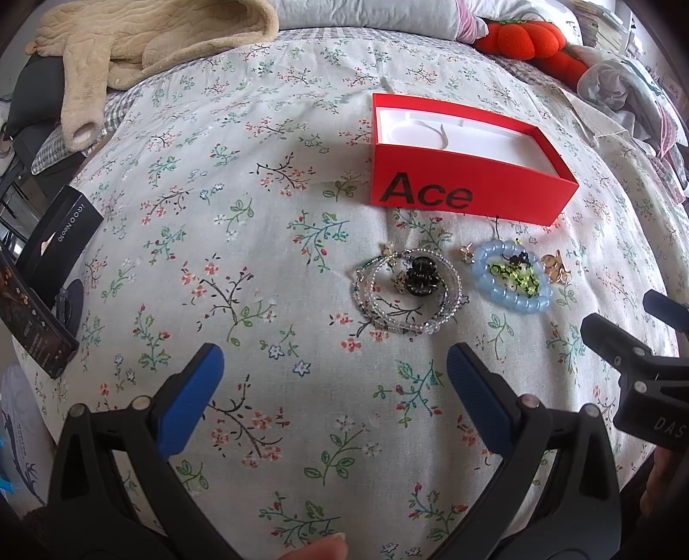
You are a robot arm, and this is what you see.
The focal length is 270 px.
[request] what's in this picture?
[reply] a gripper is held over a bed with a floral sheet, where a red box marked "ace" sits near some beaded bracelets, with a fuzzy beige garment and other bedding behind.
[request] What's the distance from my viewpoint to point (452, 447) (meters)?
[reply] 0.114
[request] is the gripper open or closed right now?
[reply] it's open.
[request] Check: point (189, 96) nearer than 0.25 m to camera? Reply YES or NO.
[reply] NO
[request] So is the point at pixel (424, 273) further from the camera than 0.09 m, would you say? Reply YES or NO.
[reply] YES
